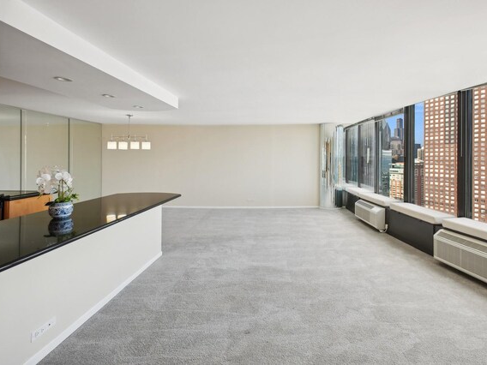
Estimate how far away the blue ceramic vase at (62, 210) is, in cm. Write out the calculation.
Edge pixels: (48, 209), (73, 209)
Real size ≈ 23.0 cm
Apparent size = 73 - 48 = 25 px
Focal length ≈ 280 px
Distance = focal length × real size / apparent size = 280 × 23.0 / 25 = 257.6 cm
